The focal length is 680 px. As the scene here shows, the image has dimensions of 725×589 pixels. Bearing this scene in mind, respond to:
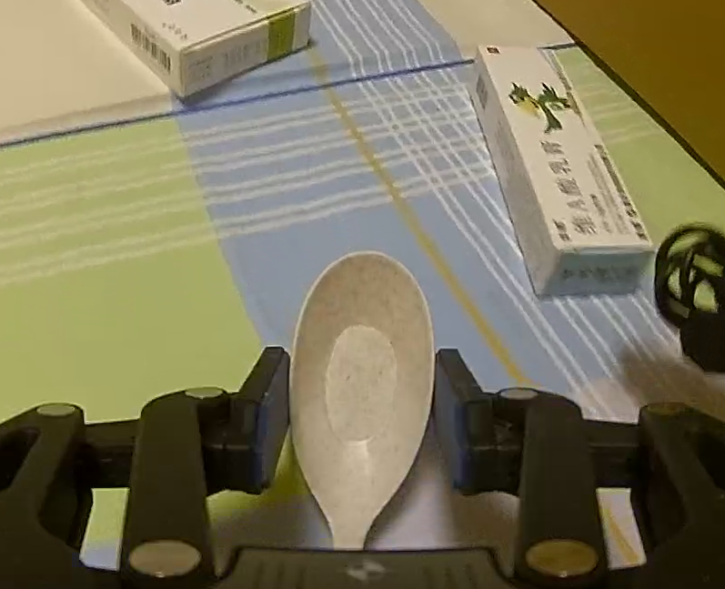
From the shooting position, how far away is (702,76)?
0.273 m

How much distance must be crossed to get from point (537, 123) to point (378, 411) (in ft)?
0.475

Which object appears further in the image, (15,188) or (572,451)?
(15,188)

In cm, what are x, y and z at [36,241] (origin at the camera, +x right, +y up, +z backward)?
(-11.6, 1.6, -22.2)

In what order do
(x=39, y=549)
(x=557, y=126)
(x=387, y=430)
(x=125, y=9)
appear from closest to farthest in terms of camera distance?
(x=39, y=549) → (x=387, y=430) → (x=557, y=126) → (x=125, y=9)

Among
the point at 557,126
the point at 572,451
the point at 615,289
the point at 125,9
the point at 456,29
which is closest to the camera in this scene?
the point at 572,451

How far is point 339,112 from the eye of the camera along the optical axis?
285 millimetres

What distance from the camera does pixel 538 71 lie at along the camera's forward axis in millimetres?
278

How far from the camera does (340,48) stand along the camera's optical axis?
314 mm

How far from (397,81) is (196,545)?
270mm

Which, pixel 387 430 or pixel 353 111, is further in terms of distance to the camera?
pixel 353 111

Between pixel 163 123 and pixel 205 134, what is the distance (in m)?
0.019

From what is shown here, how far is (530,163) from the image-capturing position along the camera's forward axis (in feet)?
0.781

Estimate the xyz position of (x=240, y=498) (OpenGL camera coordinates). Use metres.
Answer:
(-0.033, -0.057, -0.179)

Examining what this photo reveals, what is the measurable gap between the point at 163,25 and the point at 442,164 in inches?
5.26

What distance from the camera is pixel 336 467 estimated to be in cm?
16.1

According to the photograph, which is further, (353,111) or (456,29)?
(456,29)

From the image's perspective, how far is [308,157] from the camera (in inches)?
10.45

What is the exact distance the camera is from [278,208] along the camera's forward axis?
248 millimetres

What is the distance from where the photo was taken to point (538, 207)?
0.227 m

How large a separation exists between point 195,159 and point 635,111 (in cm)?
21.6

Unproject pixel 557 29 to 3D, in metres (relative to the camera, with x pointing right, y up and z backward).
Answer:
(0.111, 0.147, -0.352)

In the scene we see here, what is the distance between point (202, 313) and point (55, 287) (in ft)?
0.172
